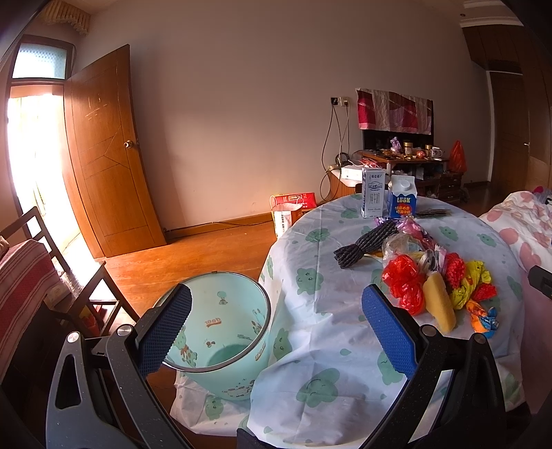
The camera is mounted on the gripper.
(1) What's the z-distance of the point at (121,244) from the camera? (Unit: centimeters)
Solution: Depth: 167.7 centimeters.
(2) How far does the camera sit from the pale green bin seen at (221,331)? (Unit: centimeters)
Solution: Close to 46.1 centimeters.
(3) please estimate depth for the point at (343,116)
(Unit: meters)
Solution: Roughly 1.643 meters from the viewpoint.
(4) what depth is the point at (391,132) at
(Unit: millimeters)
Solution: Its depth is about 1598 millimeters.
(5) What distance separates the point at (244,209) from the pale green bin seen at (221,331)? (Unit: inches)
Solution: Roughly 59.6 inches in a straight line.
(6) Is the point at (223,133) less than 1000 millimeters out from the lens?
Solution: No
